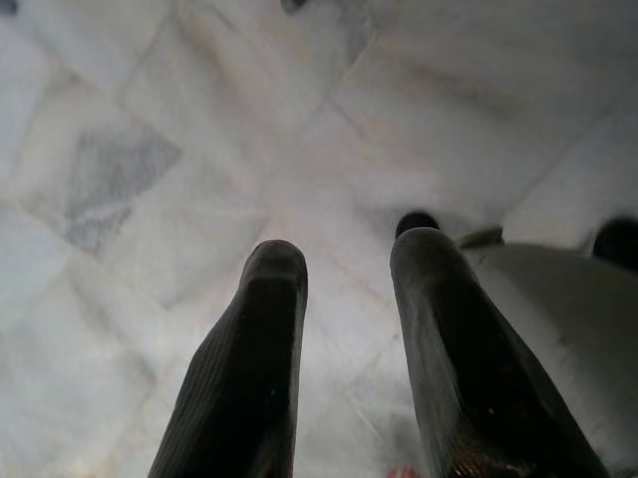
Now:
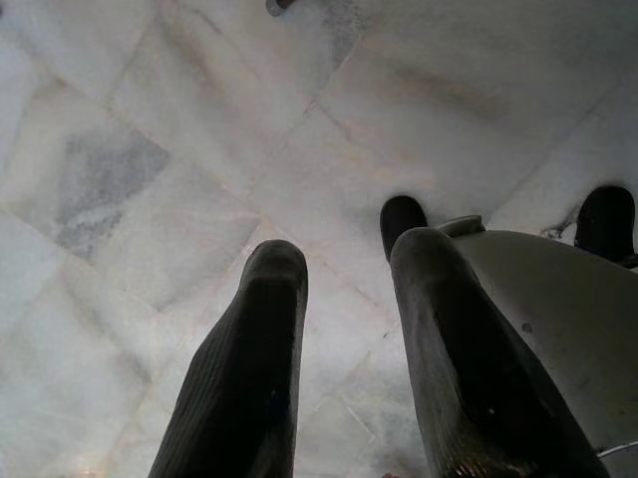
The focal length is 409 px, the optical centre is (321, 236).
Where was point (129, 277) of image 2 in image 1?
[136, 274]
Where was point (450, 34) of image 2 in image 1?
[463, 34]
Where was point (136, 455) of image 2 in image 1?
[138, 457]
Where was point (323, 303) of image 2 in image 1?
[333, 302]
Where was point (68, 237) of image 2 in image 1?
[76, 233]
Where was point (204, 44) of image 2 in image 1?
[218, 41]
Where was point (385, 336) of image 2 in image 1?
[395, 336]
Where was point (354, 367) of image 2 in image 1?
[363, 368]
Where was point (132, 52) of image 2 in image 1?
[146, 48]
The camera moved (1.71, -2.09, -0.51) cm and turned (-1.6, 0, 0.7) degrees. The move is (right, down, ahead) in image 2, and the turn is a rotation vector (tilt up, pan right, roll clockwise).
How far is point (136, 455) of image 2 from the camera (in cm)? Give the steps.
In image 1: (138, 457)
Lens distortion: small
Without the rotation = (138, 457) rotated by (1.6, 0, -0.7) degrees = (143, 445)
Disparity in y = 445 − 455 = -10 px
Pixels from centre = 445 − 236 = 209 px
Depth = (focal length × move down − pixels from centre × move ahead) / disparity = (409 × (-2.09) − 209 × (-0.51)) / (-10) = (-854.81 − (-106.59)) / (-10) = -748.22 / (-10) = 74.8 cm
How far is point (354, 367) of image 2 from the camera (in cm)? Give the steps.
In image 1: (363, 368)
Lens distortion: small
Without the rotation = (363, 368) rotated by (1.6, 0, -0.7) degrees = (364, 355)
Disparity in y = 355 − 367 = -12 px
Pixels from centre = 355 − 236 = 119 px
Depth = (focal length × move down − pixels from centre × move ahead) / disparity = (409 × (-2.09) − 119 × (-0.51)) / (-12) = (-854.81 − (-60.69)) / (-12) = -794.12 / (-12) = 66.2 cm
